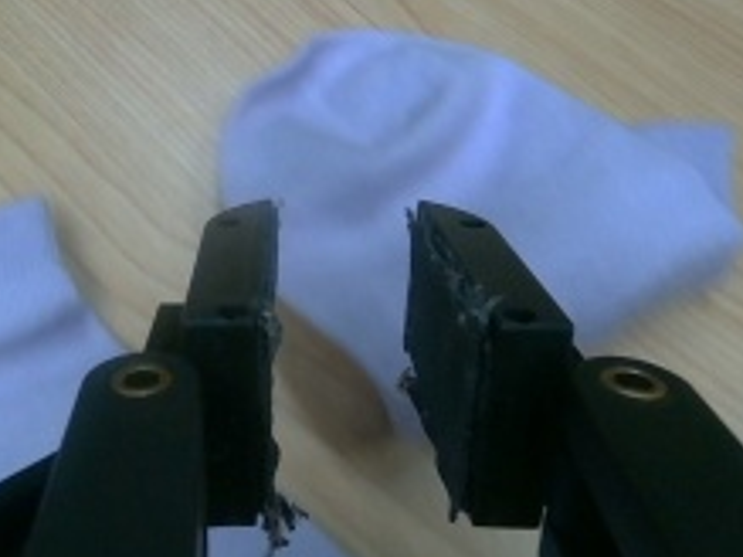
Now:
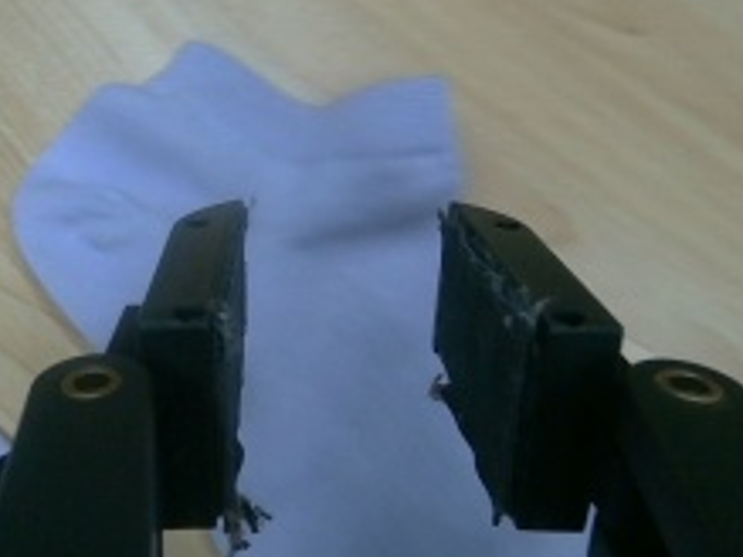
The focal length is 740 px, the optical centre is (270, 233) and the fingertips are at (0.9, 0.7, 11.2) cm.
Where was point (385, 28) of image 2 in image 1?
[611, 80]
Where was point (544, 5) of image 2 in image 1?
out of view
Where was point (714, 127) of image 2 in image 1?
out of view
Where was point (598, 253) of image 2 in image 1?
out of view
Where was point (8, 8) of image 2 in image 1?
[241, 55]
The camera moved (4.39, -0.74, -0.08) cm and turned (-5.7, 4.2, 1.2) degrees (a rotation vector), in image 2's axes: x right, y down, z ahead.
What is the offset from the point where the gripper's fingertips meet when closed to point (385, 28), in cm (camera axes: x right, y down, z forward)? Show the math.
Match in image 1: (611, 80)
Lens distortion: small
Corrected for the turn = (611, 80) rotated by (5.7, -4.2, -1.2) degrees = (551, 1)
Shift in x = 551 - 385 = 166 px
Pixels from centre = 551 - 270 = 281 px
Depth = (focal length * move right - pixels from centre * move ahead) / shift = (740 * 4.39 - 281 * (-0.08)) / 166 = (3248.6 - (-22.48)) / 166 = 3271.08 / 166 = 19.7 cm
Right of the camera = (x - centre x) * depth / focal length = (385 - 270) * 19.7 / 740 = 3.1 cm
Down from the camera = (y - centre y) * depth / focal length = (28 - 233) * 19.7 / 740 = -5.5 cm
From the fingertips = (right, down, depth) - fingertips = (3.1, -5.5, 19.7) - (0.9, 0.7, 11.2) = (2.2, -6.2, 8.5) cm
Between the fingers? no
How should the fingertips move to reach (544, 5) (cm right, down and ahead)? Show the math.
Match in image 1: out of view, so can't triangulate
Depth: about 19.9 cm
Right of the camera = (x - centre x) * depth / focal length = (544 - 270) * 19.9 / 740 = 7.4 cm
Down from the camera = (y - centre y) * depth / focal length = (5 - 233) * 19.9 / 740 = -6.1 cm
From the fingertips = (right, down, depth) - fingertips = (7.4, -6.1, 19.9) - (0.9, 0.7, 11.2) = (6.5, -6.8, 8.7) cm
Between the fingers? no
